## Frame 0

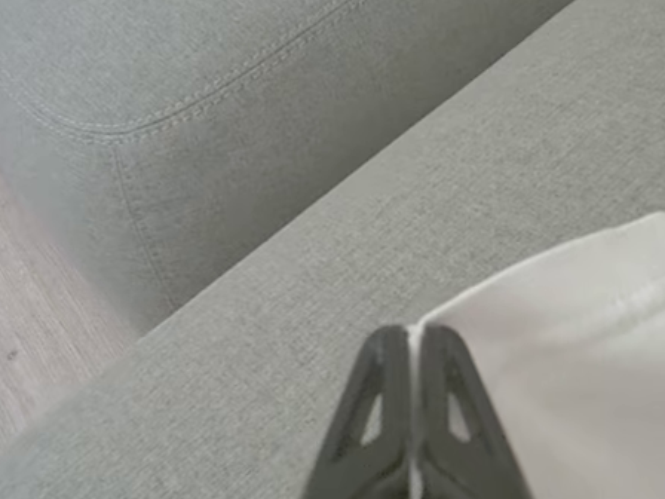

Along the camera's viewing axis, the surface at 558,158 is 26 centimetres out.
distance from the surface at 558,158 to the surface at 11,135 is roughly 35 centimetres
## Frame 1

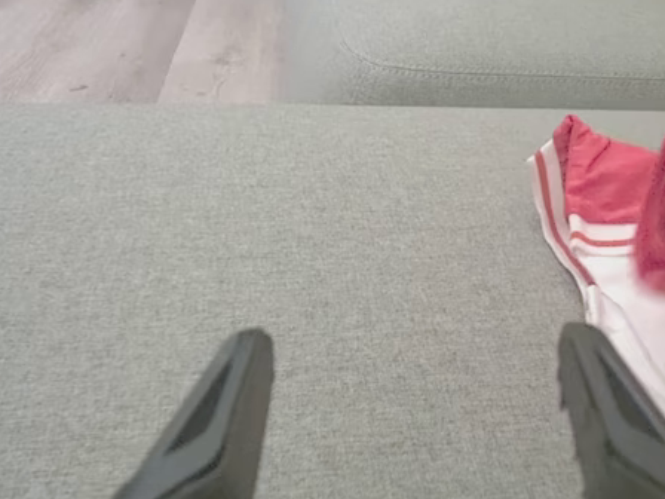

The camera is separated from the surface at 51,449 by 22 centimetres.
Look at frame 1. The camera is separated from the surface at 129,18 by 185 centimetres.
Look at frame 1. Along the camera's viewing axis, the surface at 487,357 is 25 centimetres out.
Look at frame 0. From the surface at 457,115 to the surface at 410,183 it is 4 centimetres.
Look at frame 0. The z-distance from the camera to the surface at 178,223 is 42 centimetres.
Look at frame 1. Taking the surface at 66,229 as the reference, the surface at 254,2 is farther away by 172 centimetres.
